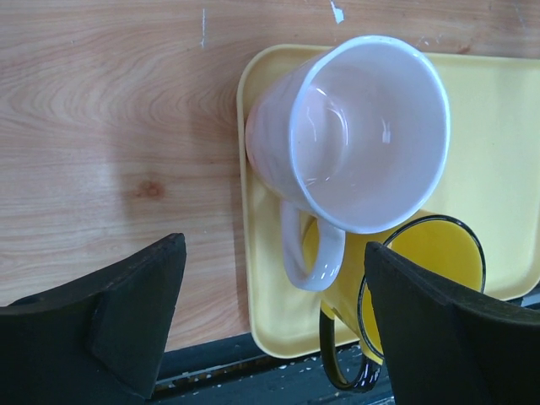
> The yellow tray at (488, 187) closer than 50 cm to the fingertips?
yes
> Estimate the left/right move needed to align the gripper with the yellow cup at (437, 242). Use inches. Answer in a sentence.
The arm's lateral step to align the jaws with the yellow cup at (437, 242) is 4 in right.
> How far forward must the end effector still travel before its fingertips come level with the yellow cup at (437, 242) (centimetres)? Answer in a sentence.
Along where the gripper points, the separation between its tips and the yellow cup at (437, 242) is 3 cm.
